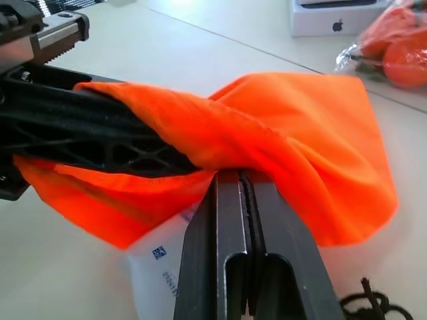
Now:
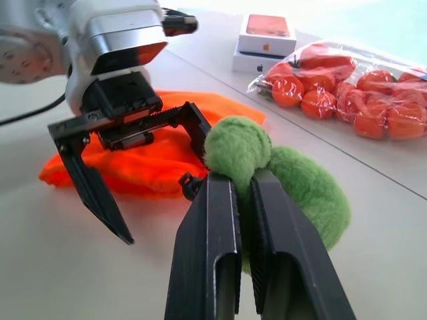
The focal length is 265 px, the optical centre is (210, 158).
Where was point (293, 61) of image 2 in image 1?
[418, 1]
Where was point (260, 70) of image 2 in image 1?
[338, 29]
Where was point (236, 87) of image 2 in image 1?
[307, 63]
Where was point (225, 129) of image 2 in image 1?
moved
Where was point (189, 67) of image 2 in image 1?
[227, 43]
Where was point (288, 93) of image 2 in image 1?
[422, 62]
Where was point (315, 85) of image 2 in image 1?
out of view
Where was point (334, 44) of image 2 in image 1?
out of view
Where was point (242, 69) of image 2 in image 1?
[309, 33]
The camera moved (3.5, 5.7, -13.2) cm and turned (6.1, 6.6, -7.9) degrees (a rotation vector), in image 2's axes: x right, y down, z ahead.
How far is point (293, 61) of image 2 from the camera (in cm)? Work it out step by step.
In image 1: (418, 1)
Lens distortion: small
Without the rotation = (418, 1) rotated by (-6.1, -6.6, 7.9) degrees = (379, 71)
Parallax in x = 379 - 293 = 86 px
Pixels from centre = 379 - 210 = 169 px
Depth = (focal length * move right - pixels from centre * move ahead) / parallax = (265 * 3.5 - 169 * (-13.2)) / 86 = (927.5 - (-2230.8)) / 86 = 3158.3 / 86 = 36.7 cm
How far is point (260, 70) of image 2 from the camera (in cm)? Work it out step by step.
In image 1: (338, 29)
Lens distortion: small
Without the rotation = (338, 29) rotated by (-6.1, -6.6, 7.9) degrees = (311, 82)
Parallax in x = 311 - 260 = 51 px
Pixels from centre = 311 - 210 = 101 px
Depth = (focal length * move right - pixels from centre * move ahead) / parallax = (265 * 3.5 - 101 * (-13.2)) / 51 = (927.5 - (-1333.2)) / 51 = 2260.7 / 51 = 44.3 cm
